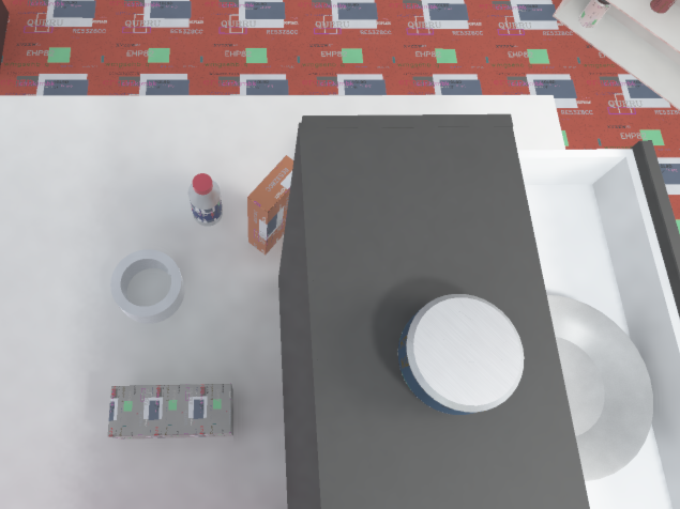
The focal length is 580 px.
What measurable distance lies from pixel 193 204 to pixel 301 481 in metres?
0.472

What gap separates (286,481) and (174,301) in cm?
30.9

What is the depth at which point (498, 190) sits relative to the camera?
51.4 centimetres

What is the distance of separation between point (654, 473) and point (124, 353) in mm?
684

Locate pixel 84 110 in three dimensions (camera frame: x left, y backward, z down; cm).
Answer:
(45.3, -99.2, -25.5)

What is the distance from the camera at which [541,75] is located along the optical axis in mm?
2341

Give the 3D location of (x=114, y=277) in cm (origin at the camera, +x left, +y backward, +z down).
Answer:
(34.1, -85.3, 3.5)

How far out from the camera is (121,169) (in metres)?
0.965

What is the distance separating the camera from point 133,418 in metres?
0.752

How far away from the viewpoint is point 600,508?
0.522 m

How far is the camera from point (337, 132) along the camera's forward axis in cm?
51.3

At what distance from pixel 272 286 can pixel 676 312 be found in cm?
56.5

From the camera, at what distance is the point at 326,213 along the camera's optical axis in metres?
0.485

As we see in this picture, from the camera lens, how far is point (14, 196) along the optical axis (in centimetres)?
92.2

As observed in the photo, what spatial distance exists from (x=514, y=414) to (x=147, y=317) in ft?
1.883

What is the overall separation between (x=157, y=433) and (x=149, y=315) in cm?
17.7

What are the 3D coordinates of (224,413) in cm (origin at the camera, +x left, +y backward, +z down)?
(15.6, -77.1, 21.3)

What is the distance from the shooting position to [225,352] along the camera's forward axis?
2.912 feet
